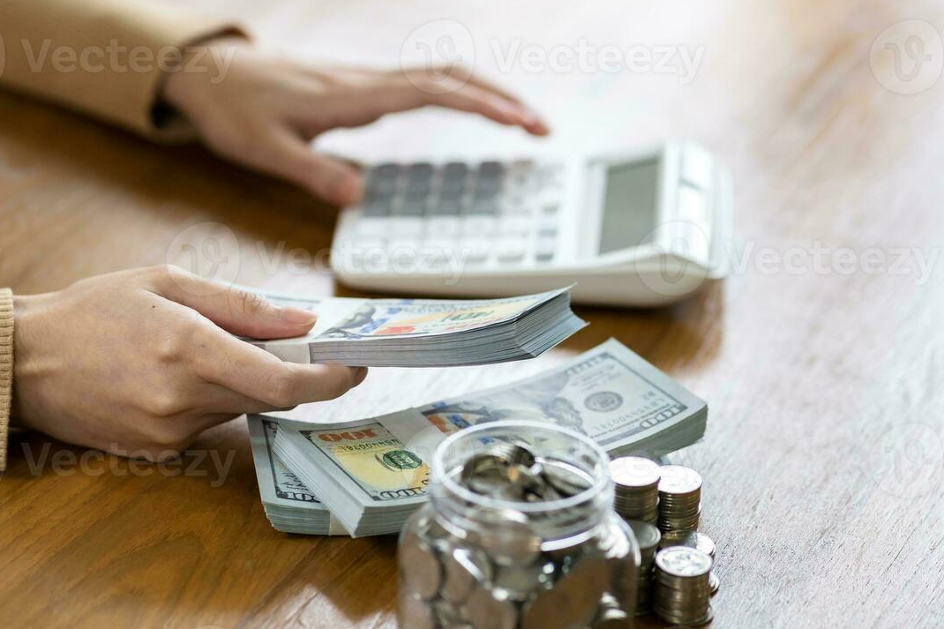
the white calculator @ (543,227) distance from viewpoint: 88 centimeters
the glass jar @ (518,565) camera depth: 63 centimeters
